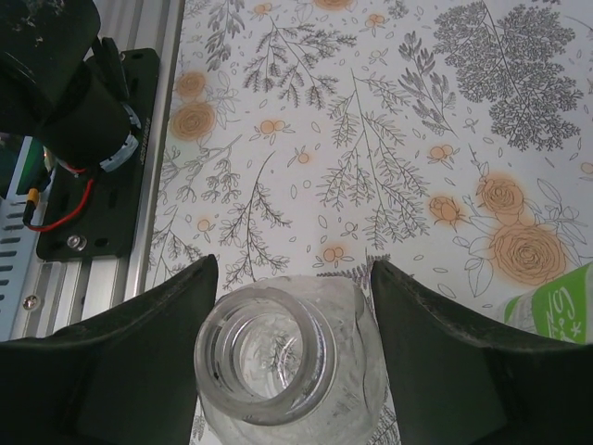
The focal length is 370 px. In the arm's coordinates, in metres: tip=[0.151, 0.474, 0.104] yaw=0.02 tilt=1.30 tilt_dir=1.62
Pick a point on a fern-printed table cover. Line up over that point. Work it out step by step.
Fern-printed table cover: at (346, 133)
Going straight down, the gripper lands at: (313, 310)
Error right in the picture ≈ 0.029 m
Error up in the picture ≈ 0.132 m
Picture right, in the arm's axes = (cos(yaw), sin(yaw)) = (cos(0.02), sin(0.02)) = (1.000, 0.020)
Picture up, in the arm's axes = (-sin(yaw), cos(yaw)) = (-0.020, 1.000)
Move = error right × picture right + error up × picture up = 0.029 × (1.000, 0.020) + 0.132 × (-0.020, 1.000) = (0.026, 0.133) m
Goal = tip + move = (0.151, 0.474) + (0.026, 0.133) = (0.177, 0.607) m
Length of the move = √(0.026² + 0.133²) = 0.136 m
Lined up before the move (within 0.02 m)? 0.136 ≥ 0.02, so no
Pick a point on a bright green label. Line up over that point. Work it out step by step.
Bright green label: at (559, 303)
Going straight down, the gripper lands at: (313, 310)
Error right in the picture ≈ 0.103 m
Error up in the picture ≈ -0.015 m
Picture right, in the arm's axes = (cos(yaw), sin(yaw)) = (cos(0.02), sin(0.02)) = (1.000, 0.020)
Picture up, in the arm's axes = (-sin(yaw), cos(yaw)) = (-0.020, 1.000)
Move = error right × picture right + error up × picture up = 0.103 × (1.000, 0.020) + (-0.015) × (-0.020, 1.000) = (0.103, -0.013) m
Goal = tip + move = (0.151, 0.474) + (0.103, -0.013) = (0.254, 0.461) m
Length of the move = √(0.103² + (-0.013)²) = 0.104 m
Lined up before the move (within 0.02 m)? 0.104 ≥ 0.02, so no
